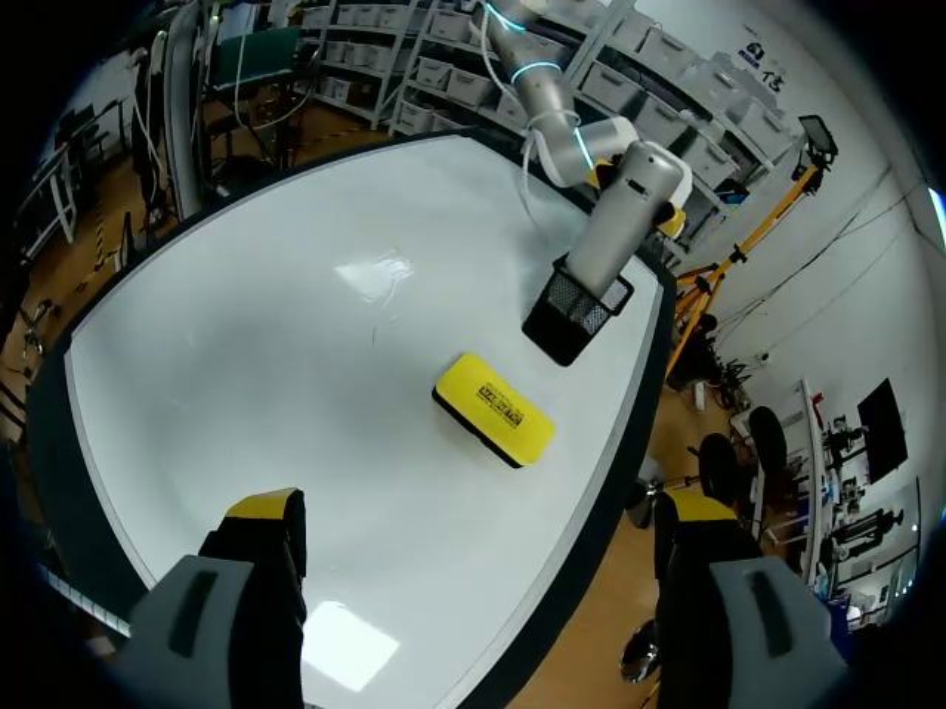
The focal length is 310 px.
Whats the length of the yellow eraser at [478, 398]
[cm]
10.9 cm.
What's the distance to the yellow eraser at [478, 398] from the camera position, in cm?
26.6 cm.
